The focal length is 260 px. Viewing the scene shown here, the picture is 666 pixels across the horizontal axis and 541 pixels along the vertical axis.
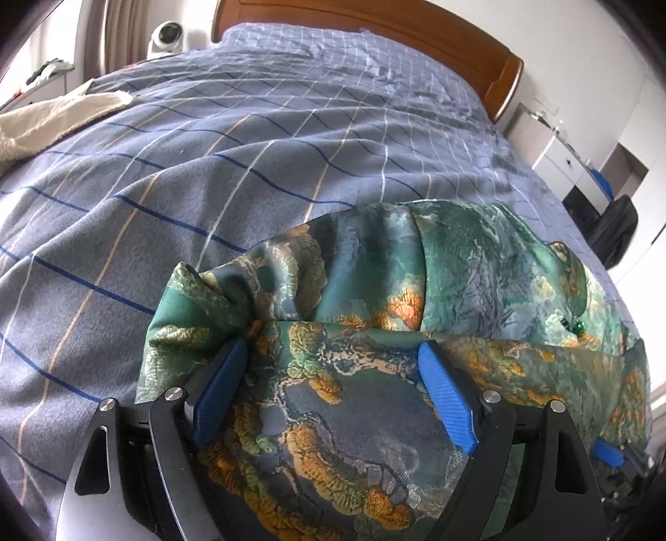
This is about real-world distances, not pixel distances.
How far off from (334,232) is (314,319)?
0.154 feet

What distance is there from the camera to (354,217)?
0.137 meters

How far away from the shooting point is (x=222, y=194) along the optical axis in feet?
0.444

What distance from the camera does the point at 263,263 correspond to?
0.110m

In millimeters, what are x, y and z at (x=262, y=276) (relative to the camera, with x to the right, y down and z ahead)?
(-30, 1, 108)

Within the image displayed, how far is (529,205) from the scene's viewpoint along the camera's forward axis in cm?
35.4

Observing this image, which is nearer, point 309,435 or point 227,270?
point 309,435

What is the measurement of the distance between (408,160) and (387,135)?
0.257ft

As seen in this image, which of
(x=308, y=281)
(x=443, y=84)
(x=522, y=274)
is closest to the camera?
(x=308, y=281)

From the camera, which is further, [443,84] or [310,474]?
[443,84]

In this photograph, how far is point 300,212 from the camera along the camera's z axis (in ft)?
0.505

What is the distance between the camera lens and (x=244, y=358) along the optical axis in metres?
0.095

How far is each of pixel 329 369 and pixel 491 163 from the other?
0.557 m

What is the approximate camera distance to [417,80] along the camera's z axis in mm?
813

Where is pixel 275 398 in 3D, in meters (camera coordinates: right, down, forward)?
(-0.021, 0.045, 0.085)

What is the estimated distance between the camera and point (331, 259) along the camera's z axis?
0.402 ft

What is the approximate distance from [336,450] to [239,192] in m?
0.140

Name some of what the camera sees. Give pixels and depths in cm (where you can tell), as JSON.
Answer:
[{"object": "blue checked cover", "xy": [249, 145], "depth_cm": 16.2}, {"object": "cream towel", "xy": [50, 121]}]
